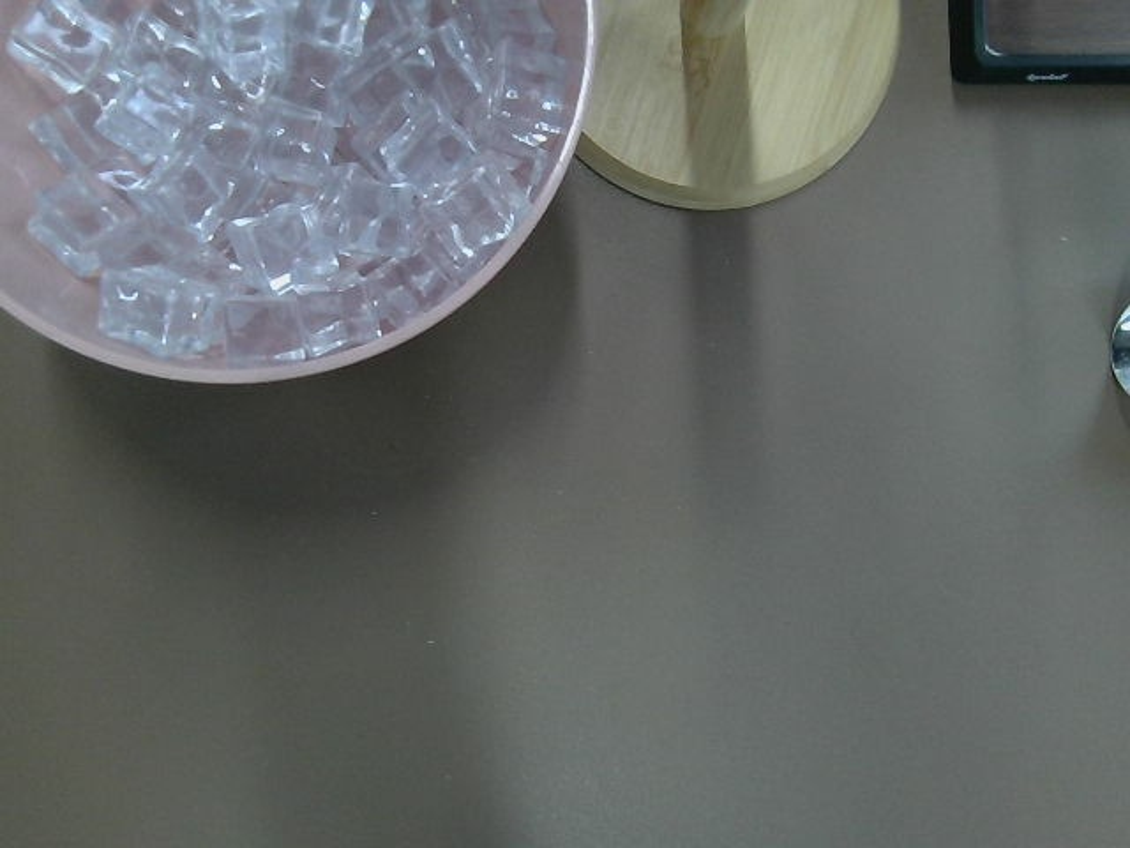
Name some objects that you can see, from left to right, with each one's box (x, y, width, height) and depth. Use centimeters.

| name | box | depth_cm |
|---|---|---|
| pink bowl | [0, 0, 595, 383] | 23.2 |
| clear ice cube | [7, 0, 110, 94] | 26.4 |
| clear ice cube | [28, 175, 108, 102] | 25.5 |
| clear ice cube | [95, 74, 99, 90] | 26.8 |
| clear ice cube | [99, 267, 122, 92] | 24.1 |
| clear ice cube | [131, 147, 129, 95] | 26.9 |
| clear ice cube | [222, 295, 85, 72] | 24.9 |
| clear ice cube | [224, 205, 115, 90] | 25.7 |
| clear ice cube | [260, 101, 77, 85] | 27.7 |
| clear ice cube | [297, 274, 83, 83] | 25.4 |
| clear ice cube | [320, 164, 98, 94] | 25.9 |
| clear ice cube | [380, 101, 98, 90] | 25.9 |
| clear ice cube | [427, 163, 103, 104] | 24.7 |
| clear ice cube | [487, 39, 82, 116] | 25.1 |
| round wooden stand | [577, 0, 322, 210] | 31.6 |

